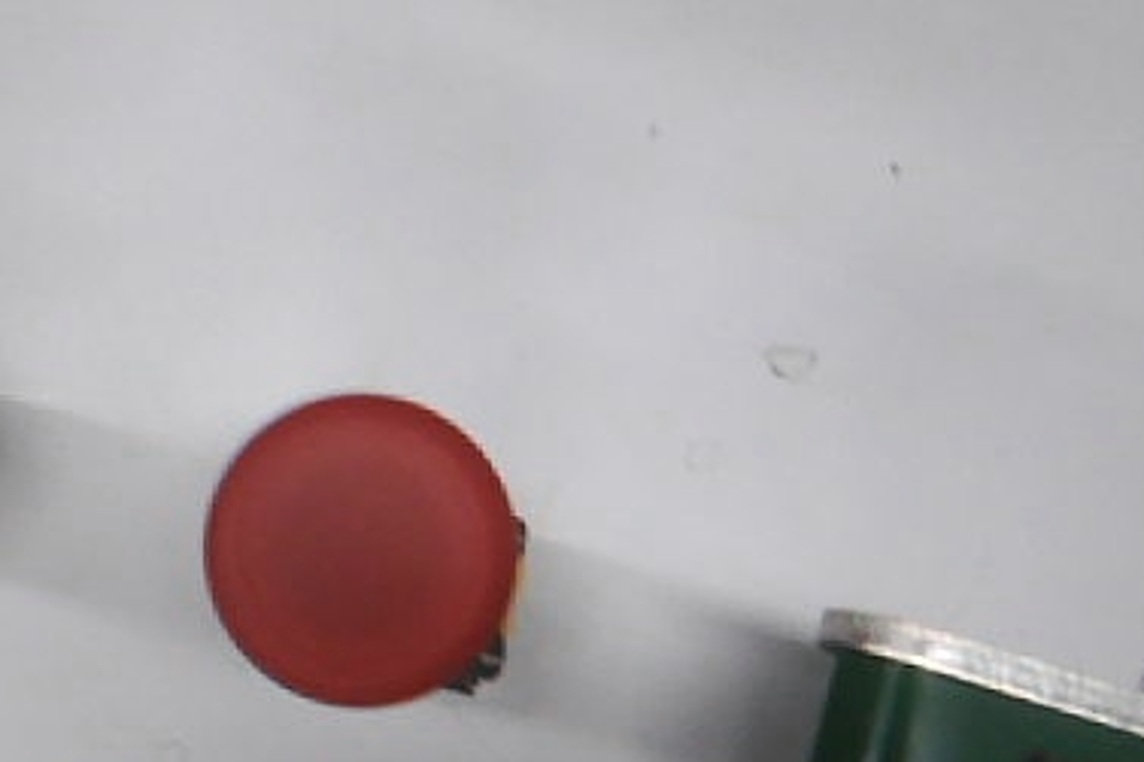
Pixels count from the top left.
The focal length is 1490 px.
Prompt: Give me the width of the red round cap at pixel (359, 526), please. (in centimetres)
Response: Best guess: 3.8 cm.

